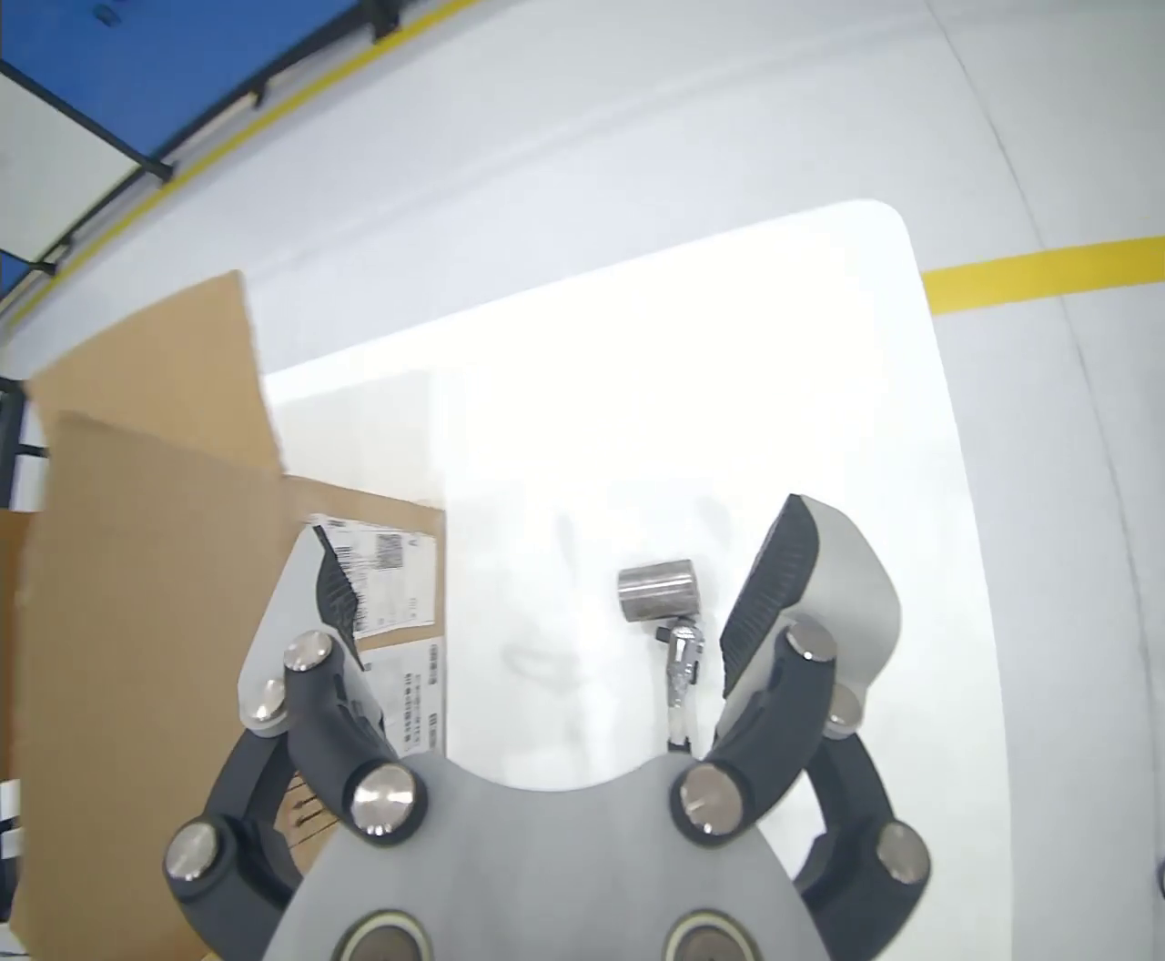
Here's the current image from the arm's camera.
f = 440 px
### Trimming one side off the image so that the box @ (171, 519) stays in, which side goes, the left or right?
Right.

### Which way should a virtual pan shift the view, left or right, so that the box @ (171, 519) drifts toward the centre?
Left.

